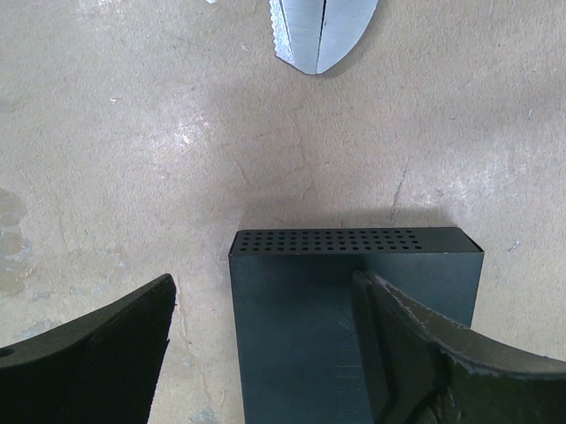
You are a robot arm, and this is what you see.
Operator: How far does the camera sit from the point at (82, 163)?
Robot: around 16.5cm
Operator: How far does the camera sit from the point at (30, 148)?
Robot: around 16.3cm
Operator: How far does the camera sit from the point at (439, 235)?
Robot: around 15.9cm
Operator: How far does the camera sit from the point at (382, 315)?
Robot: around 10.8cm
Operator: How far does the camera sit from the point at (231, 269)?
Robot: around 15.1cm
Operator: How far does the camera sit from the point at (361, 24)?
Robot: around 12.7cm
